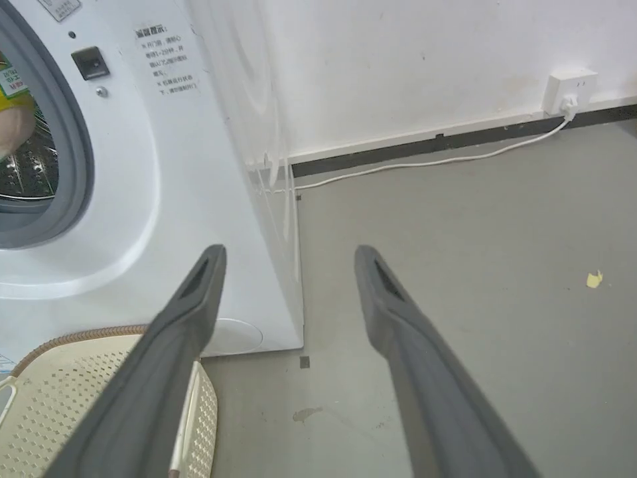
Camera-to-point <107, 149> range? A rough figure will do. Answer: 0.29m
what is distance of point <65, 300> to the camera
A rough figure will do. Answer: 0.40m
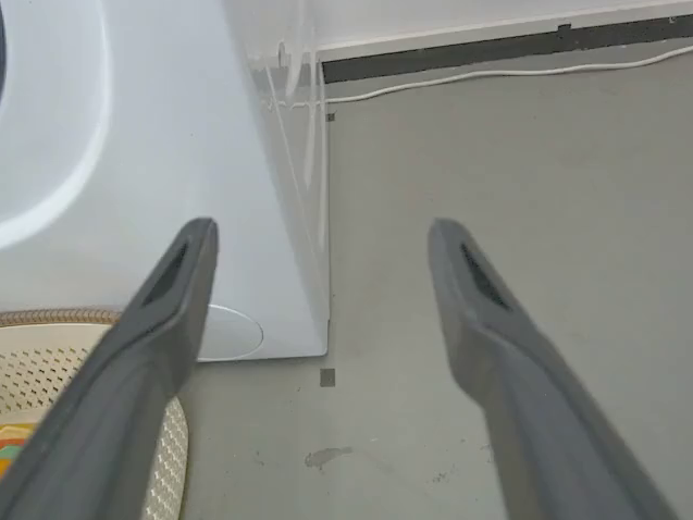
Camera-to-point <144, 218> range? A rough figure will do. Answer: 0.39m
what is distance of point <81, 436> to the camera
A rough figure will do. Answer: 0.07m
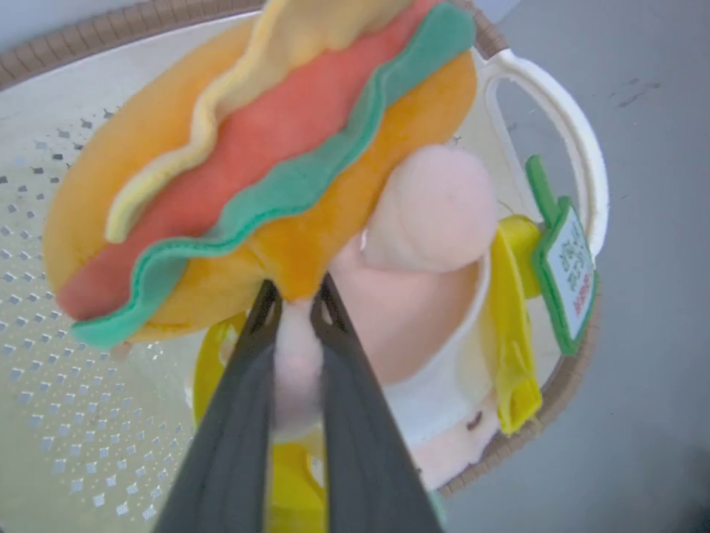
Camera-to-doll at <282, 171> range? A rough figure will do. Answer: 0.07m
what is distance of point <643, 505> to the camera
A rough figure will do. Answer: 0.38m
